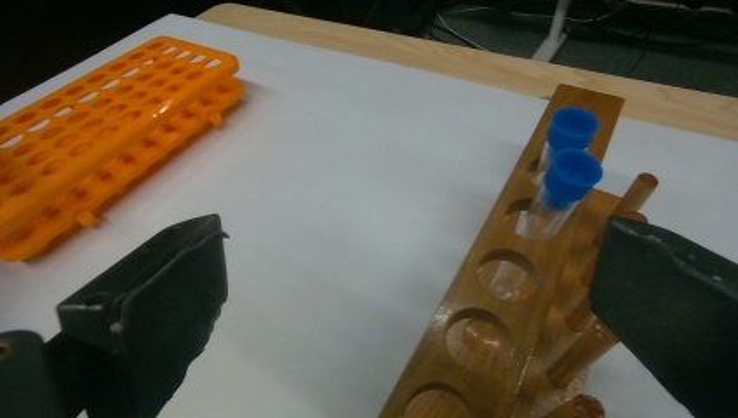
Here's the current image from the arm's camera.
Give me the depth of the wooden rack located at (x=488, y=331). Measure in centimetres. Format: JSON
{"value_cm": 13.4}
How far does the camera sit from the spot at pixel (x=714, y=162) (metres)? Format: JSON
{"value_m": 0.280}
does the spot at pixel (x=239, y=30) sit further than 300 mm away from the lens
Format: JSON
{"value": true}
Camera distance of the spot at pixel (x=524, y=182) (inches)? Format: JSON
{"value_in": 6.8}
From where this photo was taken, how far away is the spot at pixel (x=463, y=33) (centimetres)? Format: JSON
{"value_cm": 169.3}
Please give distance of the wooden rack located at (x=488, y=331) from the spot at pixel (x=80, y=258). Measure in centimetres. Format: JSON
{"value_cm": 29.5}
